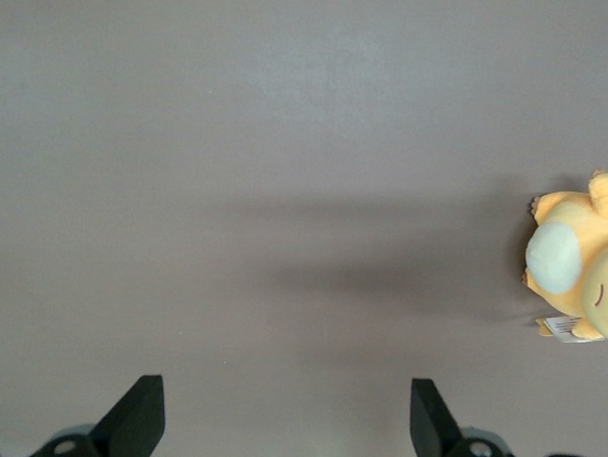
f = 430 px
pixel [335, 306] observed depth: 24 inches
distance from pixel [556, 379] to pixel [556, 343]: 2 inches
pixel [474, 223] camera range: 22 inches
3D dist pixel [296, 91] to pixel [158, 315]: 14 inches
